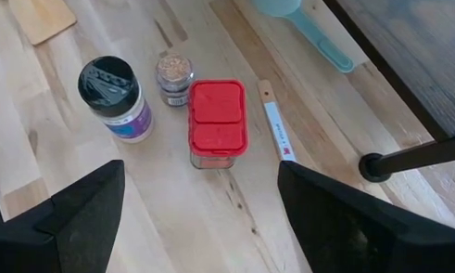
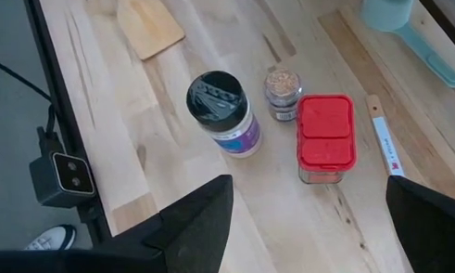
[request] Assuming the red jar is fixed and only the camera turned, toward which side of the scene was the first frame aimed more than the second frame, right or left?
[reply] Right
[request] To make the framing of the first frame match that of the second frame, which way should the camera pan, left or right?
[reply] Left
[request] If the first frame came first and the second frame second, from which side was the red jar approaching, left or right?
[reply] Left
